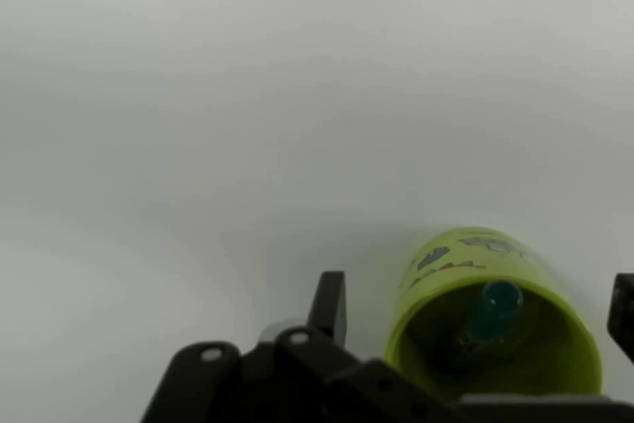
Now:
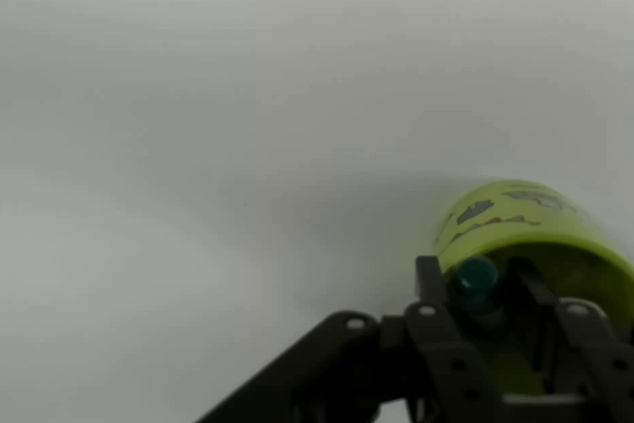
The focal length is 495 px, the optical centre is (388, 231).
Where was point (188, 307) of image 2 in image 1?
[166, 355]
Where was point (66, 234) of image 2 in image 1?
[48, 288]
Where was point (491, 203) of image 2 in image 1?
[447, 250]
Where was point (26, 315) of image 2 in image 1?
[4, 370]
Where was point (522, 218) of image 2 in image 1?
[471, 263]
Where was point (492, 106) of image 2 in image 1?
[448, 162]
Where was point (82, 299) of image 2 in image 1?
[62, 351]
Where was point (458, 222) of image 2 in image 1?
[419, 268]
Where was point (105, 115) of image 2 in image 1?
[91, 176]
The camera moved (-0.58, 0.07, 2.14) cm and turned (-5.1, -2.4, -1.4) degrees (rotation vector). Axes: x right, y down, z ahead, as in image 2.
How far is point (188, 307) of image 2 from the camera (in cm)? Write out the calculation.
In image 1: (166, 355)
Lens distortion: small
Corrected for the turn = (166, 355) rotated by (5.1, 2.4, 1.4) degrees = (192, 302)
Disparity in y = 302 − 307 = -5 px, too small to triangulate
Estimated depth ≈ 29.9 cm
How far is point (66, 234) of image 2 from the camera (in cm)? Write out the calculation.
In image 1: (48, 288)
Lens distortion: small
Corrected for the turn = (48, 288) rotated by (5.1, 2.4, 1.4) degrees = (79, 235)
Disparity in x = 79 − 66 = 13 px
Pixels from centre = 79 − 388 = -309 px
Depth = (focal length × move right − pixels from centre × move ahead) ÷ disparity = (495 × (-0.58) − (-309) × 2.14) ÷ 13 = (-287.1 − (-661.26)) ÷ 13 = 374.16 ÷ 13 = 28.8 cm
